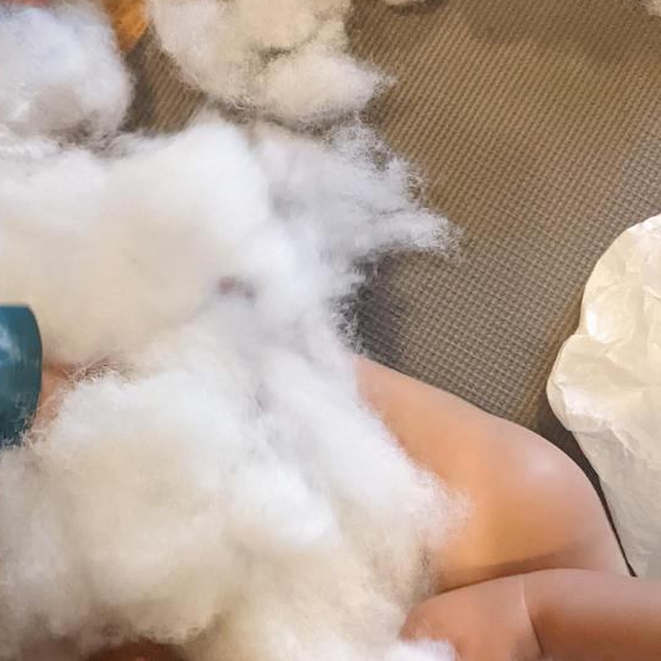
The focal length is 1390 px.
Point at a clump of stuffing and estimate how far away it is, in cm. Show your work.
Pixel: (270, 42)
Edges: (149, 9), (381, 76)
Apparent size = sqrt((381 - 149)^2 + (76 - 9)^2) = 241 px
Real size: about 14.5 cm
Distance from the camera = focal length * real size / apparent size = 1390 * 14.5 / 241 = 83.6 cm
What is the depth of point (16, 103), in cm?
79.4
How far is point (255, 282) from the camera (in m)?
0.79
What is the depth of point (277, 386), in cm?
77.6
